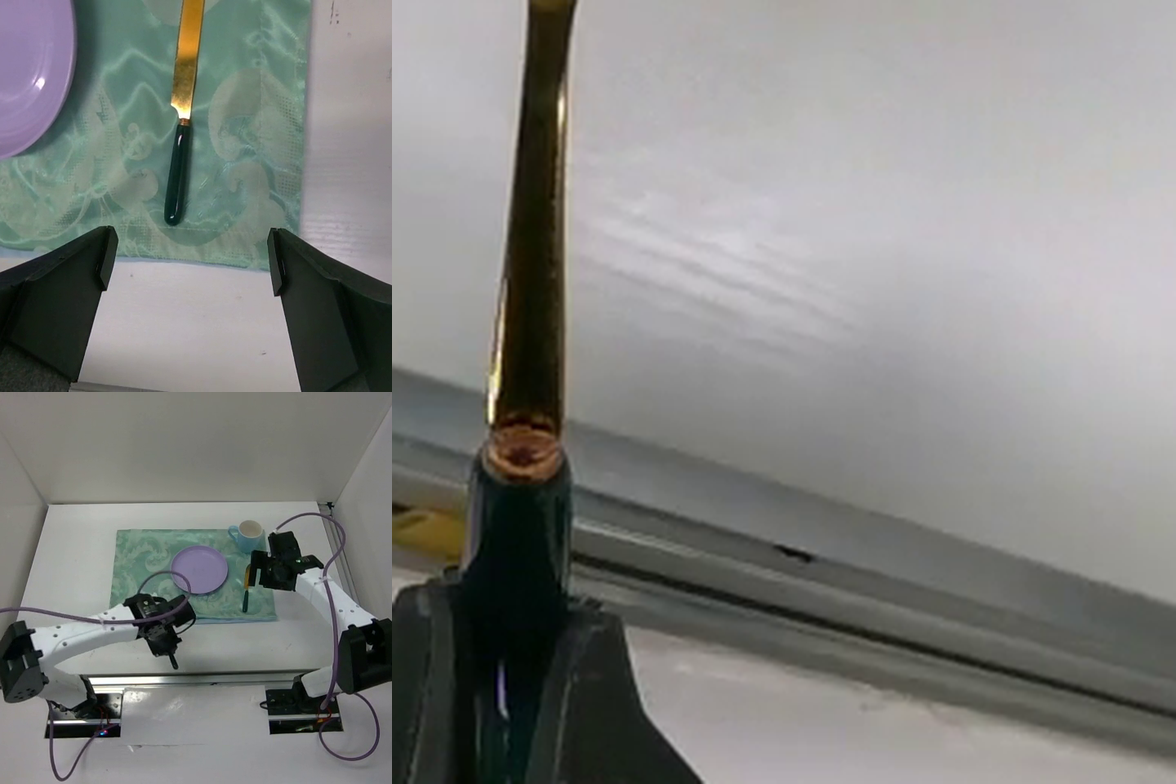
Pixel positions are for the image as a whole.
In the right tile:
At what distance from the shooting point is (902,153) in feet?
0.753

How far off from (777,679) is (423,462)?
0.353 ft

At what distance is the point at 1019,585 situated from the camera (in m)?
0.307

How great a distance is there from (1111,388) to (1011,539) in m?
0.044

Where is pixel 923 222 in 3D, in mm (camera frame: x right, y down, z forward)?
(25, -32, 239)

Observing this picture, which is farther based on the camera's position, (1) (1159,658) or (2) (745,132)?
(1) (1159,658)

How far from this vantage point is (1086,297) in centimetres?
26.1

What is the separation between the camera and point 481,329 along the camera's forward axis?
0.226 m

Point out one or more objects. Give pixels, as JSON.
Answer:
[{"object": "utensil", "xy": [535, 212]}]

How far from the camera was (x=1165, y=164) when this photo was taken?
0.247 metres

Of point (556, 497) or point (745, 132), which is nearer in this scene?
point (556, 497)

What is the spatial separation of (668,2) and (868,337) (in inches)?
3.21

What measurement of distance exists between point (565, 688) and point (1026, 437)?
0.188 m

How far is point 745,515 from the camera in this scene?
0.890 ft

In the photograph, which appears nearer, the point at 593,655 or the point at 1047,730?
the point at 593,655

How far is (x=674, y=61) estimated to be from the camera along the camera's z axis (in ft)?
0.680

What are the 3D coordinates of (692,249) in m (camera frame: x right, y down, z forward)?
(-0.018, -0.027, 0.229)

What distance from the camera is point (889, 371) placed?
258 mm
